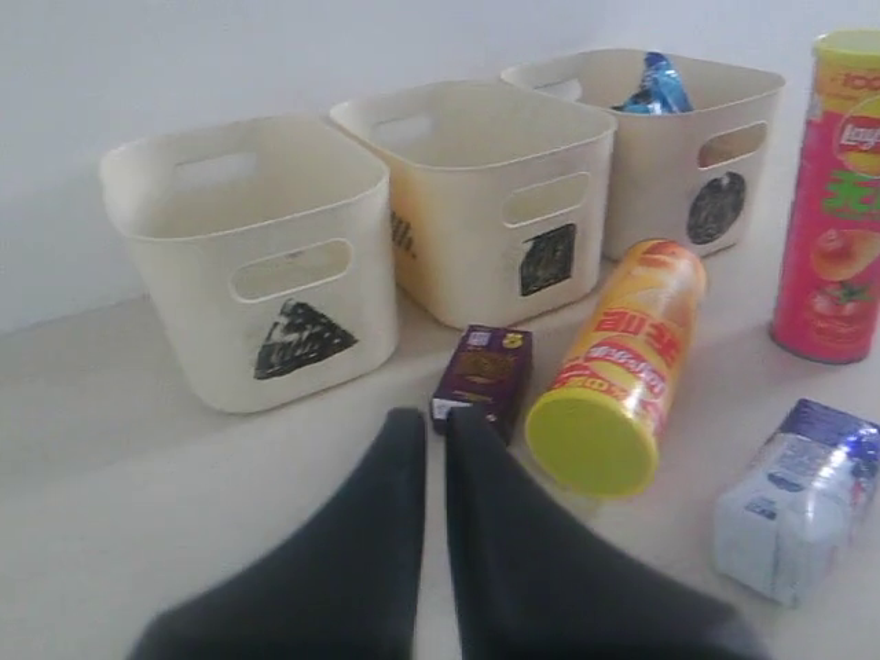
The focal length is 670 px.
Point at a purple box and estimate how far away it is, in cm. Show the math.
Location: (483, 377)
Edges: (446, 370), (524, 396)
Size in the image = √((524 − 446)² + (396 − 370)²) = 82 px
Actual size ≈ 5.3 cm
Distance from the camera = focal length × actual size / size in the image = 670 × 5.3 / 82 = 43.3 cm
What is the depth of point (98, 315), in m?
0.618
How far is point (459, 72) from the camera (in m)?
0.694
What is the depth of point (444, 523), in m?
0.109
